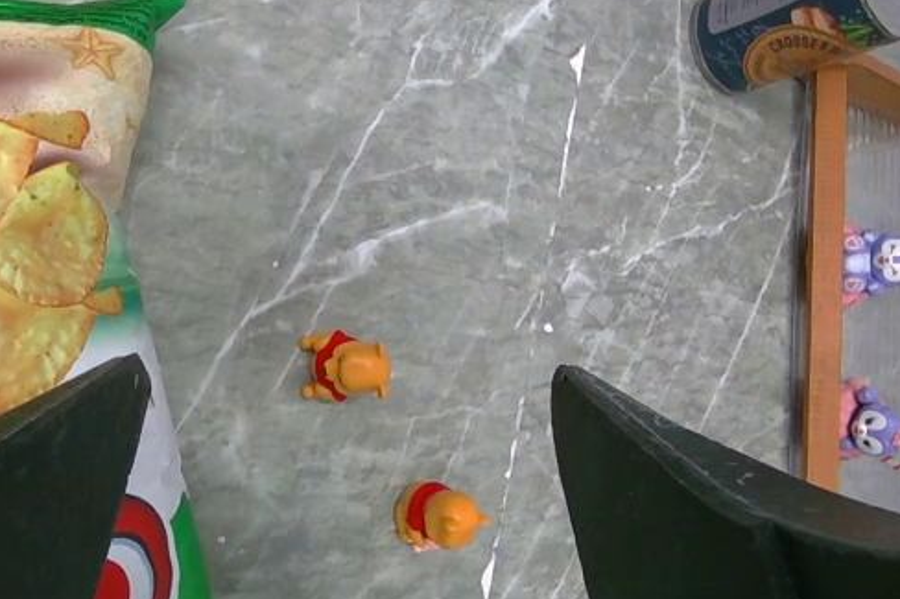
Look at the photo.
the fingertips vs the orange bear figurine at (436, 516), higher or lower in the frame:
Higher
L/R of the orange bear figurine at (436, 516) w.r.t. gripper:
Right
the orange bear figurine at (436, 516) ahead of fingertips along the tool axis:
4.8 cm
